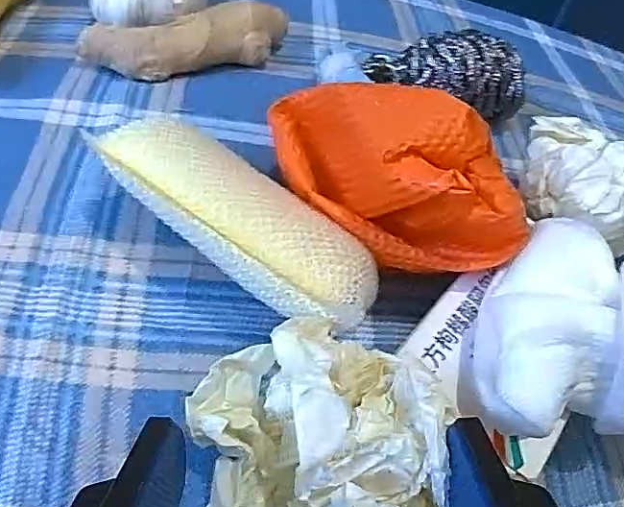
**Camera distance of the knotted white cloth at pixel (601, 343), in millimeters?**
129 millimeters.

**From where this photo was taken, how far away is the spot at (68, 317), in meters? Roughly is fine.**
0.16 meters.

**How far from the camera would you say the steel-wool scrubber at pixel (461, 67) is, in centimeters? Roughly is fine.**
23 centimeters.

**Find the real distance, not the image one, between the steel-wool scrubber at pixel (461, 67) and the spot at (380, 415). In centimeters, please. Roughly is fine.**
17 centimeters.

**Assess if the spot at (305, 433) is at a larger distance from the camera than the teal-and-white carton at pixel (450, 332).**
Nope.

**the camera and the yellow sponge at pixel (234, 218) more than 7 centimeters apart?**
Yep.

